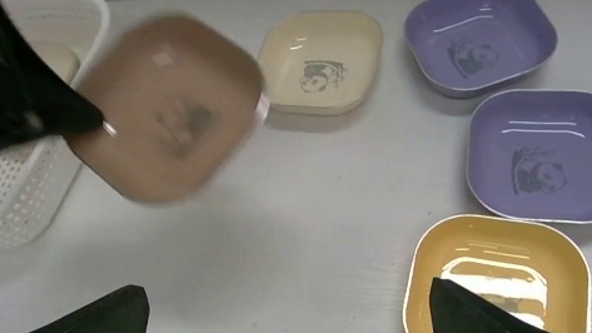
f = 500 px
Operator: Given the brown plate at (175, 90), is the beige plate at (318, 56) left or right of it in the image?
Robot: right
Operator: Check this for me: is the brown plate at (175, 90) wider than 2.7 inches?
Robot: yes
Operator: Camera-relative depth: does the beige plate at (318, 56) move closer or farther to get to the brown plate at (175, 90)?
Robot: closer
